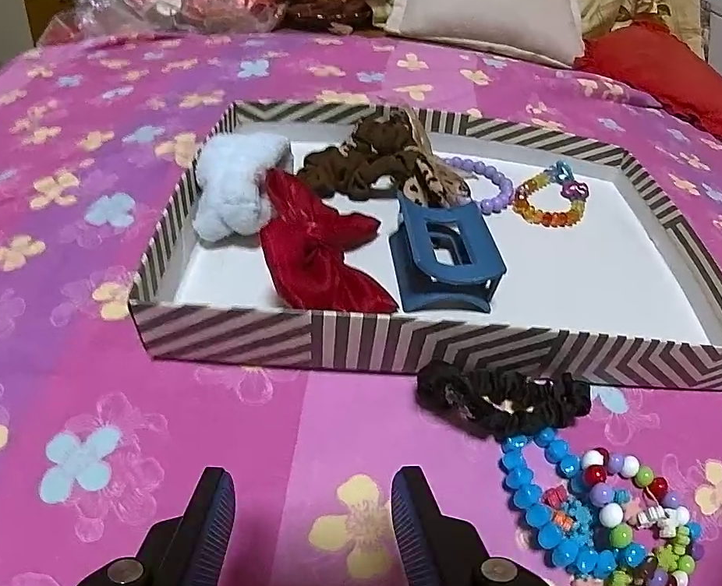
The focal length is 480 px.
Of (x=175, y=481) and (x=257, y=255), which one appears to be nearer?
(x=175, y=481)

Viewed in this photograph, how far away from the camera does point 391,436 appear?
7.52 inches

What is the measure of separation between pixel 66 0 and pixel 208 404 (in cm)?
106.8

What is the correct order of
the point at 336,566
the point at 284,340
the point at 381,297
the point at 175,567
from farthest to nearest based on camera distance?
the point at 381,297 > the point at 284,340 > the point at 336,566 > the point at 175,567

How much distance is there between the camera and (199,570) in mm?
76

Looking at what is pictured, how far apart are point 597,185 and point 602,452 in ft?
0.877

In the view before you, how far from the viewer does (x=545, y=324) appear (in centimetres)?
24.5

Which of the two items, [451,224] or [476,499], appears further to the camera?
[451,224]

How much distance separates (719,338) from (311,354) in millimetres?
251

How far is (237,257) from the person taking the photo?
0.262 m

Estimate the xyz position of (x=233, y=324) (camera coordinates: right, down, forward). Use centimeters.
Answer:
(-5.1, 1.2, 18.8)

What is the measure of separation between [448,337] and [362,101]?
1.017ft

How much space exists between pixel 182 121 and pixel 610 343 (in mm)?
397

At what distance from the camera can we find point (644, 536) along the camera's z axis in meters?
0.159

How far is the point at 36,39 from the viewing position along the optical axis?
1.038m

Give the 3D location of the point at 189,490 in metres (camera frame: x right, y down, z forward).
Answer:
(-0.066, 0.075, 0.165)

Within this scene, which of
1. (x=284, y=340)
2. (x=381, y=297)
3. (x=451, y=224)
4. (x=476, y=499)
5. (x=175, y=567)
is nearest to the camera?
(x=175, y=567)

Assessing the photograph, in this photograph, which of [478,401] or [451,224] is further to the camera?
[451,224]

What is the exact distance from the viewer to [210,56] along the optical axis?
0.584 metres

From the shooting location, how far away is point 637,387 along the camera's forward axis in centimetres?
21.9

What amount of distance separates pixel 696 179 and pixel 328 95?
42.2 centimetres

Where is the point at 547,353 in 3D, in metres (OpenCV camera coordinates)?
(0.082, 0.024, 0.198)

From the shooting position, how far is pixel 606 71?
0.738 meters
